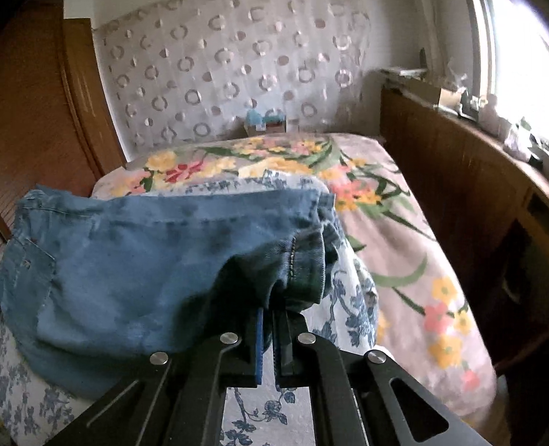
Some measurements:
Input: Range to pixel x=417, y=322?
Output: approx. 15.1in
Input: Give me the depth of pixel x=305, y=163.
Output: approx. 39.1in
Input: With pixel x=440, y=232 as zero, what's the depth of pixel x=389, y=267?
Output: approx. -23.2in
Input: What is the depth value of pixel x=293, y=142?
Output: approx. 48.1in
